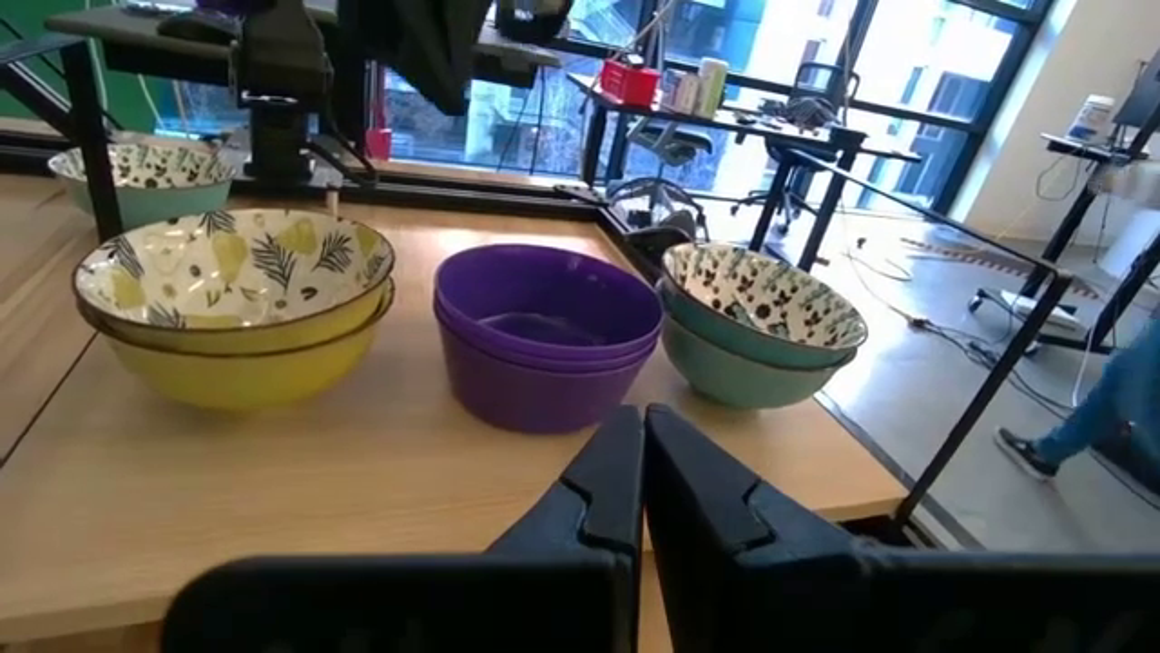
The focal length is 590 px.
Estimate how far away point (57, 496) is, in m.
0.211
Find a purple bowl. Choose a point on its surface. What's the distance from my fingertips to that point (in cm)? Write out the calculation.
Where the fingertips would meet: at (648, 428), depth ≈ 10.9 cm
Purple bowl: at (537, 300), depth ≈ 35.6 cm
Ahead = object depth - fingertip depth = 35.6 - 10.9 = 24.7 cm
Right of the fingertips ≈ -4.3 cm
Down from the fingertips ≈ -3.5 cm
Total distance = √(ahead² + right² + down²) = √(24.7² + (-4.3)² + (-3.5)²) = 25.3 cm
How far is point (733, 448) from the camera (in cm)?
31.4
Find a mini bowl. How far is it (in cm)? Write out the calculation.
Pixel: (744, 383)
Edge pixels: (667, 355), (824, 386)
Size in pixels = √((824 - 667)² + (386 - 355)²) = 160 px
Real size ≈ 8.6 cm
Depth = focal length · real size / size in pixels = 590 · 8.6 / 160 = 31.7 cm
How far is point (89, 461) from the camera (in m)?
0.227
